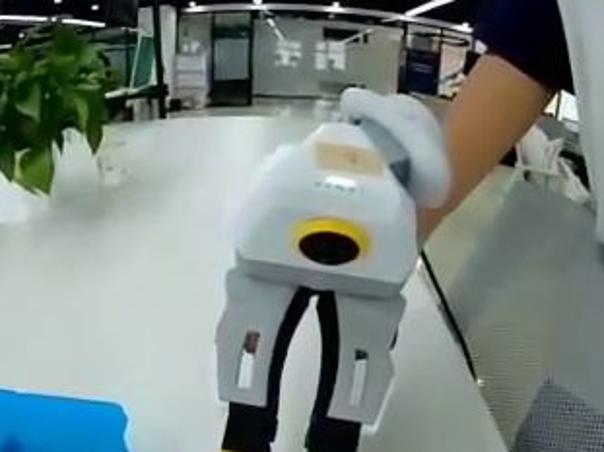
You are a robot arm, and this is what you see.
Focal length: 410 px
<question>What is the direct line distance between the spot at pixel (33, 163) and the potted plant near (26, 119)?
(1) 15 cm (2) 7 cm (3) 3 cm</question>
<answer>(2) 7 cm</answer>
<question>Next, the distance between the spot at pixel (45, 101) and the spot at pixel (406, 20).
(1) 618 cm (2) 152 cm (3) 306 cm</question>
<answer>(1) 618 cm</answer>
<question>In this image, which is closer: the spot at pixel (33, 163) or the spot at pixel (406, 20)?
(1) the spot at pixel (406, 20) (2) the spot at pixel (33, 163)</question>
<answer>(2) the spot at pixel (33, 163)</answer>
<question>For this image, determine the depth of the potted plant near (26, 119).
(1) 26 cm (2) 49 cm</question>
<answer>(2) 49 cm</answer>
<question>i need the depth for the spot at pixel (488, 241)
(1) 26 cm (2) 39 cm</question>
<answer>(2) 39 cm</answer>
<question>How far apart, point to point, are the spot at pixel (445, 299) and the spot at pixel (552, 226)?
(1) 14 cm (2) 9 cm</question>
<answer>(1) 14 cm</answer>
